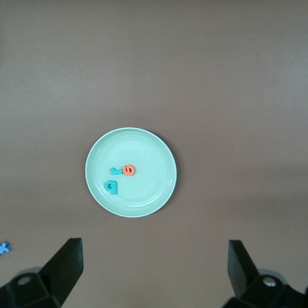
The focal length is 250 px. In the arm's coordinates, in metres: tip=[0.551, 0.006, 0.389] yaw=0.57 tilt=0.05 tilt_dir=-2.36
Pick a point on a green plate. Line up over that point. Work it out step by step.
Green plate: pixel (153, 154)
Spot straight below the gripper: (175, 161)
Gap right in the picture ~ -0.047 m
Gap up in the picture ~ 0.012 m
Picture right, in the arm's axes = (cos(yaw), sin(yaw)) = (cos(0.57), sin(0.57)) = (0.842, 0.540)
Picture up, in the arm's axes = (-sin(yaw), cos(yaw)) = (-0.540, 0.842)
Move = gap right * picture right + gap up * picture up = -0.047 * (0.842, 0.540) + 0.012 * (-0.540, 0.842) = (-0.046, -0.015) m
New position = tip + move = (0.551, 0.006) + (-0.046, -0.015) = (0.505, -0.009) m
Distance to move = sqrt((-0.046)**2 + (-0.015)**2) = 0.048 m
Lined up to begin with (within 0.02 m)? 0.048 >= 0.02, so no
